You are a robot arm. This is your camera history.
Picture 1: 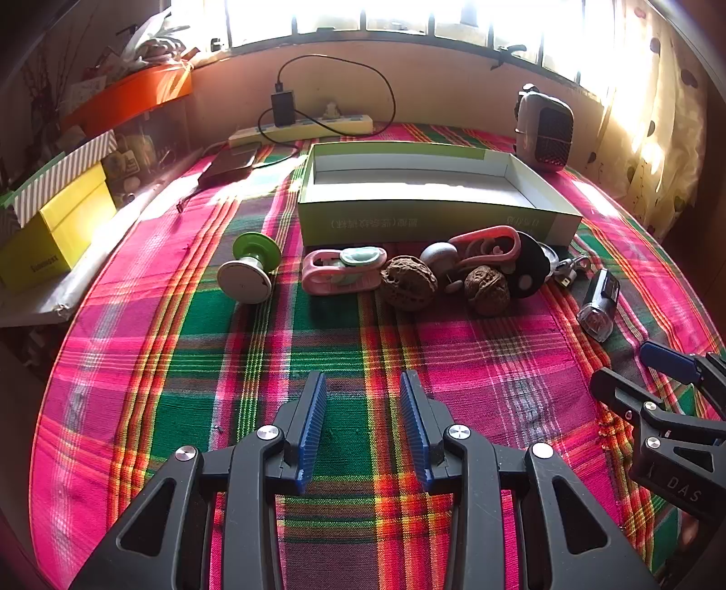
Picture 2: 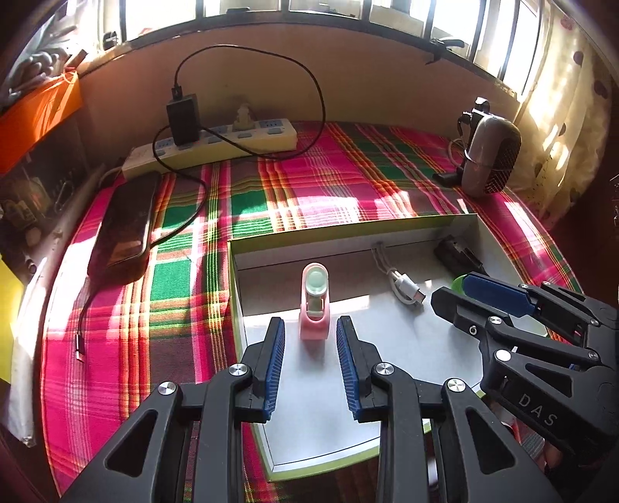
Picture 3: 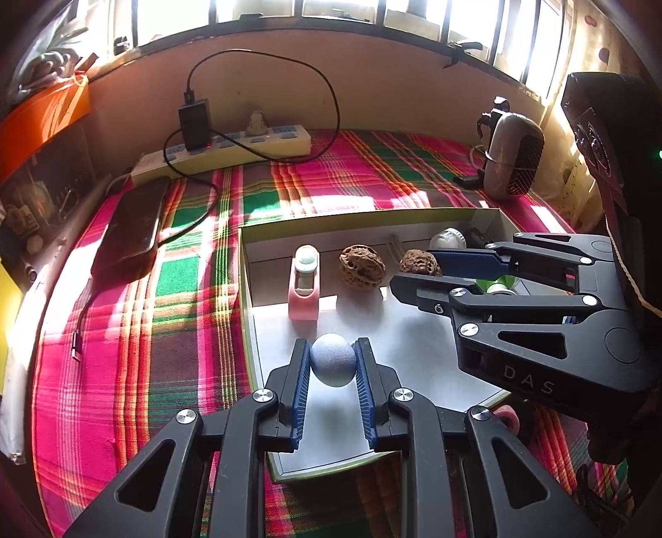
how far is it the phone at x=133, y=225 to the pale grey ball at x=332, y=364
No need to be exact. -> 23 centimeters
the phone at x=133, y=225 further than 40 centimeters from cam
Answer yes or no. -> No
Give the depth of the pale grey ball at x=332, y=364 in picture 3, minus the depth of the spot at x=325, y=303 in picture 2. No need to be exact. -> -4 centimeters
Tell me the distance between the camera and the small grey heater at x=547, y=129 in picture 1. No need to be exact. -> 29 centimeters
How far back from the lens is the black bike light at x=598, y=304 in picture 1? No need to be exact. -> 14 centimeters
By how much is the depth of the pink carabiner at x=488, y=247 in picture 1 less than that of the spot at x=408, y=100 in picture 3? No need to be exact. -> 23 centimeters
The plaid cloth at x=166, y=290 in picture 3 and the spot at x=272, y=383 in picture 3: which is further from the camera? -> The plaid cloth at x=166, y=290 in picture 3
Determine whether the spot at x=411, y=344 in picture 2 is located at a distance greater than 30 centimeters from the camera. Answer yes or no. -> No
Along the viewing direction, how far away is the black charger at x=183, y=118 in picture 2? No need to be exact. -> 24 centimeters
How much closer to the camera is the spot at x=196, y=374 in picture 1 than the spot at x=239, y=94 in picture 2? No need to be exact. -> 19 centimeters
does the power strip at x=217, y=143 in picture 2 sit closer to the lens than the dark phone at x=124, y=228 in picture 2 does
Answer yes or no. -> No
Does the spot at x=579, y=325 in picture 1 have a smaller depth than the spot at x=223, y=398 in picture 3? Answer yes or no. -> No
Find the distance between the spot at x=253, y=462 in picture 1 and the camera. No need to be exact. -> 6 centimeters
